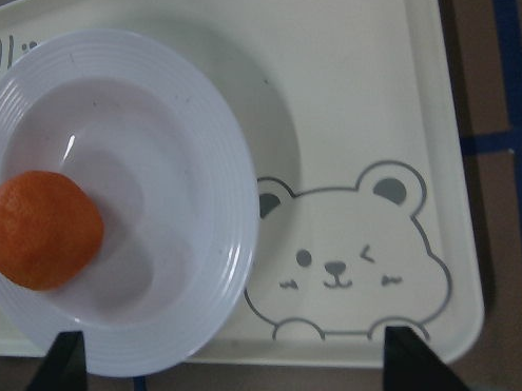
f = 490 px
Tell me how far into the scene the plate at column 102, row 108 sits, measured from the camera. Answer in millimetres. A rough figure will do.
Answer:
340 mm
need to line up on the plate, how much each way
Answer in millimetres. A rough figure will do.
Answer:
76 mm to the left; 76 mm up
